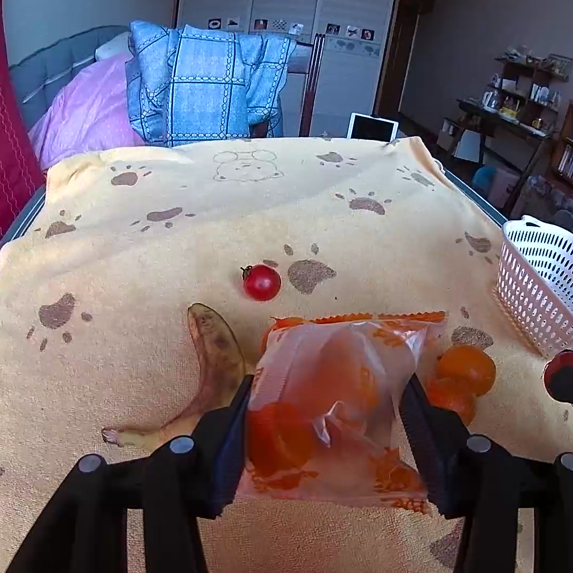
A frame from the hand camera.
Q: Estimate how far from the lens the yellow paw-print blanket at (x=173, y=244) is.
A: 28.2 cm
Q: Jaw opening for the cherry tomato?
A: 3.0 cm
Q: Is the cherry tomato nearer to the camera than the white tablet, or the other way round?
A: the cherry tomato
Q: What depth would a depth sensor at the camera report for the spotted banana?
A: 19.1 cm
